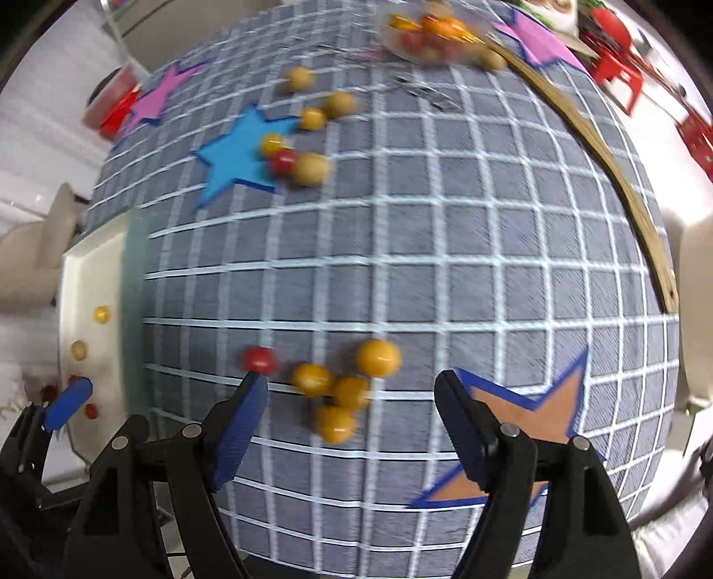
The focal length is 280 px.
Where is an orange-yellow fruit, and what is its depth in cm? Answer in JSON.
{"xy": [350, 390], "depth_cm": 15.5}
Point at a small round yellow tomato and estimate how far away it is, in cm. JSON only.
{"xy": [313, 381], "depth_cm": 15.6}
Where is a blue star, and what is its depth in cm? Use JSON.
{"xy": [234, 157], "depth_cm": 21.2}
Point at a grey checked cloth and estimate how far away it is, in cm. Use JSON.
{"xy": [469, 236], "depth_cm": 16.6}
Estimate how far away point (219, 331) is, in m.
0.19
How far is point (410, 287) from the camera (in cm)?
17.0
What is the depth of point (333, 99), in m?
0.18
